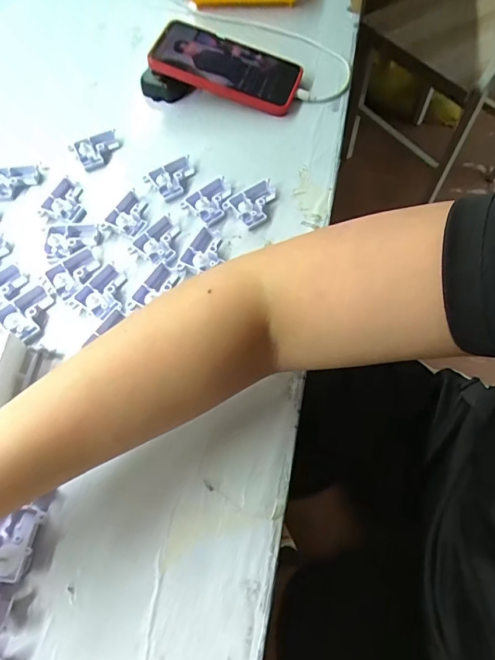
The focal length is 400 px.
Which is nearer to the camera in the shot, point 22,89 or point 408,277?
point 408,277

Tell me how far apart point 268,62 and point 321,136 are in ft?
0.395

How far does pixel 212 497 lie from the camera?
269mm

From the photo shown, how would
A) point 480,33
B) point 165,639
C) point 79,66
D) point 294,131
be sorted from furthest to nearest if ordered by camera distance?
point 480,33 → point 79,66 → point 294,131 → point 165,639

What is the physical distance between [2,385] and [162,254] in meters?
0.163

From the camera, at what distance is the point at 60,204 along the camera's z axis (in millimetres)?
381

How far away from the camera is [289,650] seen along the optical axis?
1.375ft

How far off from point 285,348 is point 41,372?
20.7 cm

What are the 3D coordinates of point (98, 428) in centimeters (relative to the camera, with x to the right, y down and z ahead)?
(-7.8, 5.2, 21.0)

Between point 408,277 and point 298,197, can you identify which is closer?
point 408,277

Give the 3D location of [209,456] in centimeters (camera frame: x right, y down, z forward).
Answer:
(-2.7, 9.0, 28.5)

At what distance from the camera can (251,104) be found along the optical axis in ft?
1.440

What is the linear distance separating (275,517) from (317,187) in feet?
0.958

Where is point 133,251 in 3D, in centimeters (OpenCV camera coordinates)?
(-10.1, -7.0, 35.6)

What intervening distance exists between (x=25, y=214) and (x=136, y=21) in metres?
0.325

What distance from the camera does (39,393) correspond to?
0.208 meters

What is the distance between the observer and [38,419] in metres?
0.202

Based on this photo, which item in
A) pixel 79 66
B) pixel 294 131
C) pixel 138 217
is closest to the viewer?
pixel 138 217

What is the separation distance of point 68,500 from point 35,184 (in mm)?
312

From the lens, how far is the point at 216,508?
0.869ft

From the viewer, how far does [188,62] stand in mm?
438

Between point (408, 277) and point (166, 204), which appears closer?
point (408, 277)

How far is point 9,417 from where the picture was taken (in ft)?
0.672
